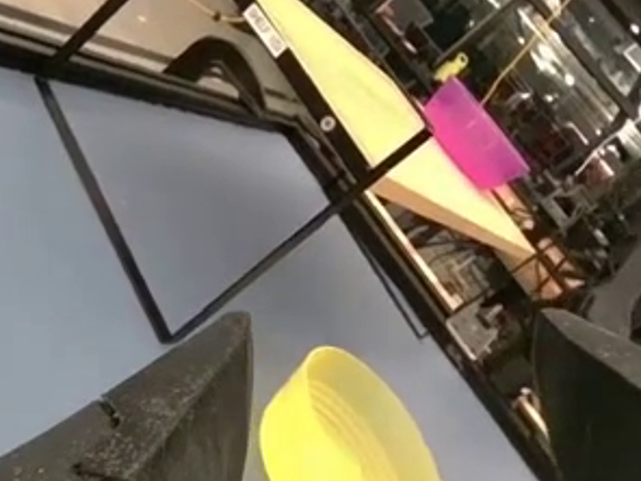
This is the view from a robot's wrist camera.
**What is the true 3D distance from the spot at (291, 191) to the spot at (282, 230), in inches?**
Roughly 3.9 in in a straight line.

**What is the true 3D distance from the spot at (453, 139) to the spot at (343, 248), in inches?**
Roughly 7.3 in in a straight line.

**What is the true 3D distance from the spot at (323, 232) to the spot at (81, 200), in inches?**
Roughly 14.2 in in a straight line.

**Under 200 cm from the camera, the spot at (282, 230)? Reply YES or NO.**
YES

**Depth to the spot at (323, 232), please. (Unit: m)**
0.759 m from the camera.

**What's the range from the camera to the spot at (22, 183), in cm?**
I'd estimate 39.6 cm.

